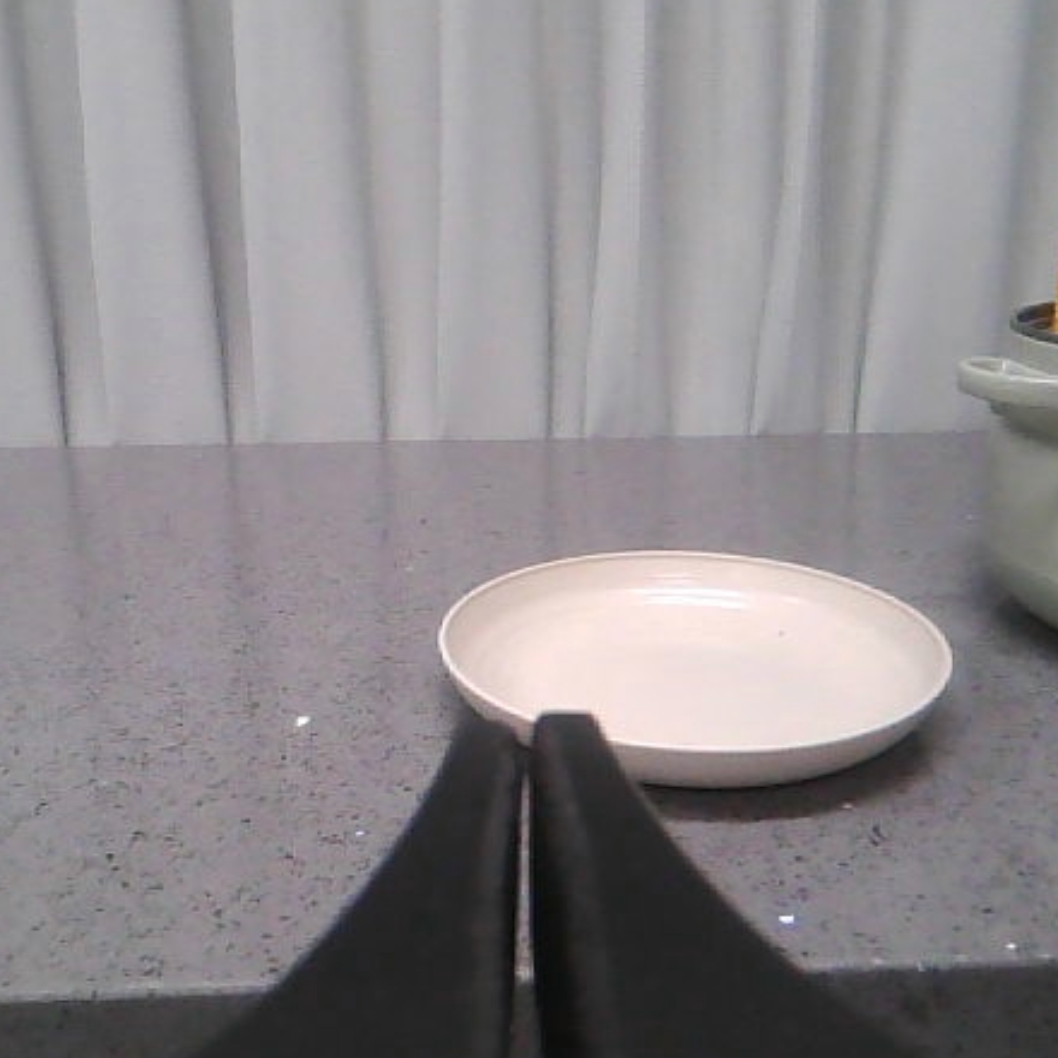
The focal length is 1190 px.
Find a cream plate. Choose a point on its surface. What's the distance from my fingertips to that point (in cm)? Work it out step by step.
Where the fingertips would meet: pixel (524, 794), depth ≈ 12.0 cm
Cream plate: pixel (727, 669), depth ≈ 48.6 cm
Ahead = object depth - fingertip depth = 48.6 - 12.0 = 36.6 cm
Right of the fingertips ≈ 8.3 cm
Down from the fingertips ≈ 4.1 cm
Total distance = √(ahead² + right² + down²) = √(36.6² + 8.3² + 4.1²) = 37.8 cm
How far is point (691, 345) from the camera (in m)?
0.93
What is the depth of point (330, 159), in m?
0.87
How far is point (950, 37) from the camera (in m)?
0.86
